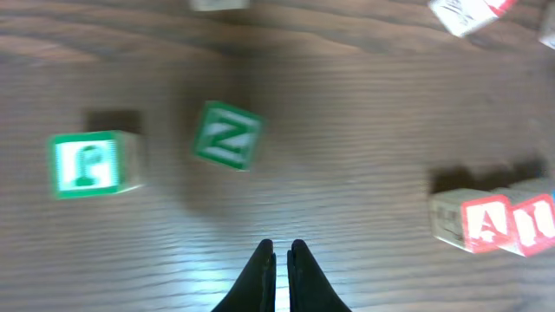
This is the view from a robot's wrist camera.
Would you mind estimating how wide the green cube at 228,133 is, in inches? 1 inch
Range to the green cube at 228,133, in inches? 6 inches
